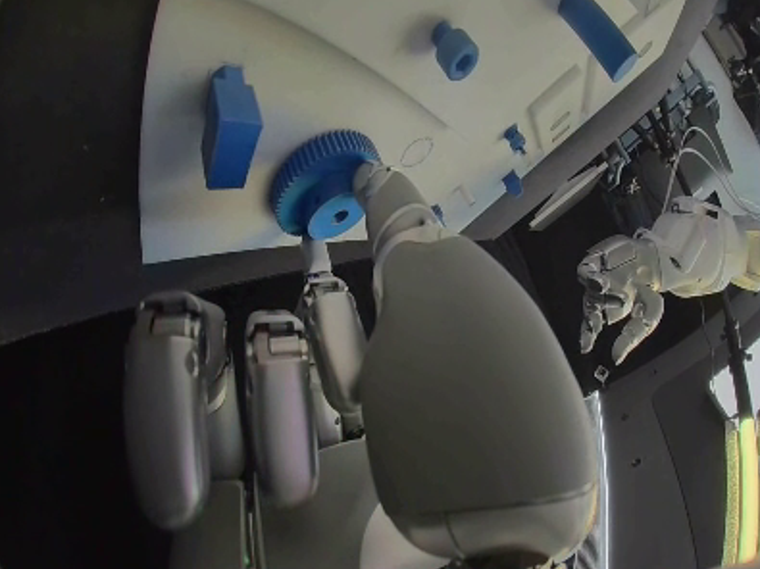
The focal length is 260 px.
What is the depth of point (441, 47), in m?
0.08
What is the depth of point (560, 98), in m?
0.17
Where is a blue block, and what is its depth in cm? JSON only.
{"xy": [229, 125], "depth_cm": 5.4}
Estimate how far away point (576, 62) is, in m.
0.14
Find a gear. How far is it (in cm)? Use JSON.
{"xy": [324, 189], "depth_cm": 11.7}
